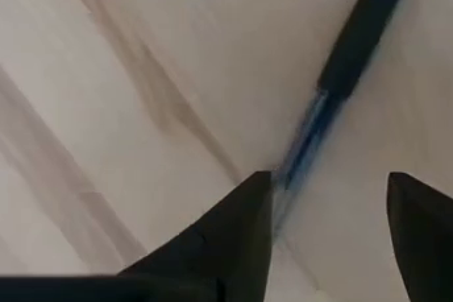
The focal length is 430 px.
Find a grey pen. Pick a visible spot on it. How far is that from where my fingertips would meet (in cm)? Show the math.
Where the fingertips would meet: pixel (328, 188), depth ≈ 10.9 cm
Grey pen: pixel (358, 38), depth ≈ 11.9 cm
Forward = object depth - fingertip depth = 11.9 - 10.9 = 1.0 cm
Right of the fingertips ≈ 1.0 cm
Down from the fingertips ≈ -4.0 cm
Straight-line distance = √(forward² + right² + down²) = √(1.0² + 1.0² + (-4.0)²) = 4.2 cm
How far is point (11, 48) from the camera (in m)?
0.14
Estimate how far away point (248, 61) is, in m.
0.13
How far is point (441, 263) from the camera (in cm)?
7.6
